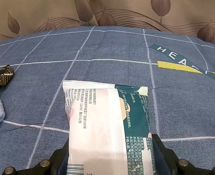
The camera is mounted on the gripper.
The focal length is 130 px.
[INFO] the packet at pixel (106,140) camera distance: 85 mm.
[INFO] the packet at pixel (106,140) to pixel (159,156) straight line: 41 mm.
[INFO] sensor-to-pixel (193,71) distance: 187 mm.
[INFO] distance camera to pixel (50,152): 106 mm.
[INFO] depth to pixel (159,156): 78 mm.
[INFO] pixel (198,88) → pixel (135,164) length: 152 mm.
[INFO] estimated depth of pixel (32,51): 258 mm.
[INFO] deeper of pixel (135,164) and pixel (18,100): Pixel (18,100).
